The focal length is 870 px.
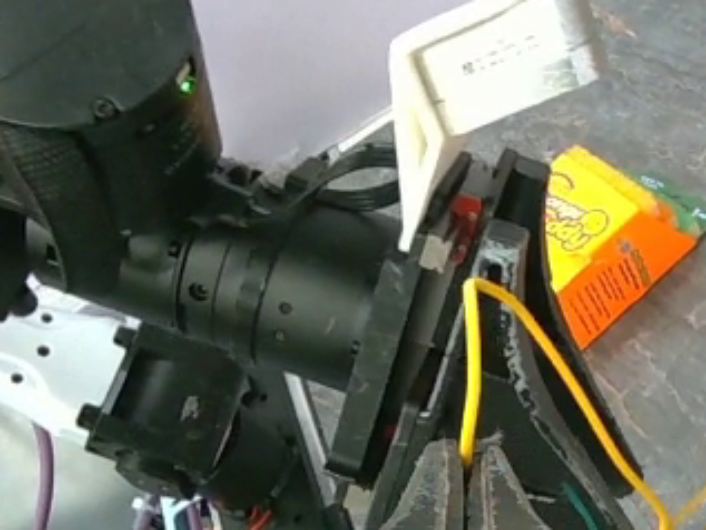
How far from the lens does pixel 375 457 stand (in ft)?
0.819

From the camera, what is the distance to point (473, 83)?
218 mm

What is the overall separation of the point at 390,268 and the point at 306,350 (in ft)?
0.133

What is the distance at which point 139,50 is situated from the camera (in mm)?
205

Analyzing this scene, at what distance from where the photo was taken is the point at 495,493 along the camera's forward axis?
0.114 metres

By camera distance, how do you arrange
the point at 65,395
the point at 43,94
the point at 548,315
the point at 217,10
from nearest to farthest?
the point at 43,94, the point at 548,315, the point at 65,395, the point at 217,10

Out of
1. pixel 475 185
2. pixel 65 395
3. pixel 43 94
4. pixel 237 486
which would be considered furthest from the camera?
pixel 237 486

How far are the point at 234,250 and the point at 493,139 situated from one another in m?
0.430

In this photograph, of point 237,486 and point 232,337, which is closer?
point 232,337

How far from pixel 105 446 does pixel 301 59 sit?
1.287ft

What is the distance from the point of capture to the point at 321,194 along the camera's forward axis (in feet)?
0.874

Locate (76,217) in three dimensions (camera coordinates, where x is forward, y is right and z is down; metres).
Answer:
(0.230, -0.068, -0.011)

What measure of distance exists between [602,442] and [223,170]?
150 mm

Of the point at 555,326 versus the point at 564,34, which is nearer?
the point at 564,34

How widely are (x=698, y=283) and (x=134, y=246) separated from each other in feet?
1.186

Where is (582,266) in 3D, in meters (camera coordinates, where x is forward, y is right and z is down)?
(0.467, 0.125, 0.000)

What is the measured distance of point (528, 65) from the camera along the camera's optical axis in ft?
0.694

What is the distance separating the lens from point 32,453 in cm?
71.9

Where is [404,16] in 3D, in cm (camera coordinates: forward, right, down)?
(74.3, 4.5, -20.3)

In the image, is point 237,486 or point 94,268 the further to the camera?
point 237,486

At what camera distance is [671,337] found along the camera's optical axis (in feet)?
1.601

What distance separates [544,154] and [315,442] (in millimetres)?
256

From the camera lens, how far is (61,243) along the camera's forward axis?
244mm
